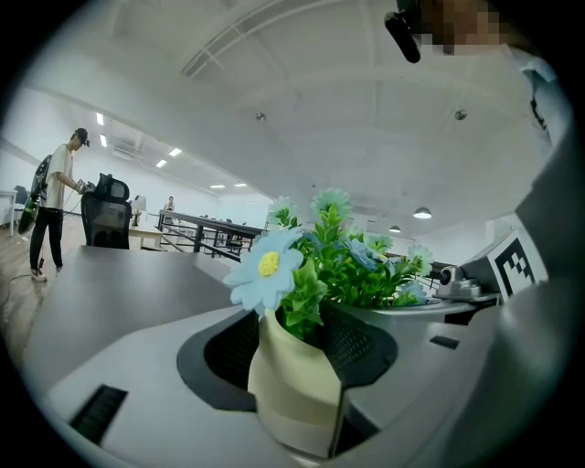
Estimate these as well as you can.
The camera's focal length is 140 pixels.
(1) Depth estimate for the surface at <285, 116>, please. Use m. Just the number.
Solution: 2.60
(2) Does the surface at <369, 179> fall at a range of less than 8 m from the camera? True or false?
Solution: true
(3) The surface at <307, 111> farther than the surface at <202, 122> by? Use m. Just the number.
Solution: 0.39
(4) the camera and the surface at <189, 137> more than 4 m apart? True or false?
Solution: false
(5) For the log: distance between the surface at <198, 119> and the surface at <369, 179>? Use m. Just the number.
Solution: 5.02
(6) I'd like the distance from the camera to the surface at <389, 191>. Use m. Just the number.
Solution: 4.47
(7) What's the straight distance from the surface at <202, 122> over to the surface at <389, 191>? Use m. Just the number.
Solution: 6.00
